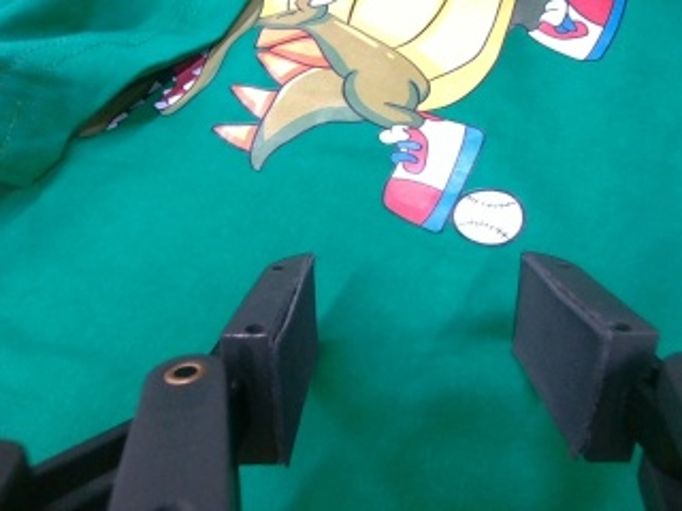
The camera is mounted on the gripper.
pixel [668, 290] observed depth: 10.2 centimeters.
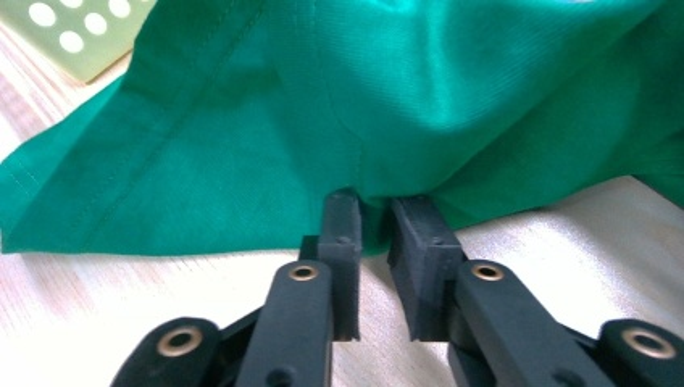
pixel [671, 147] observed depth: 10.4 centimeters.
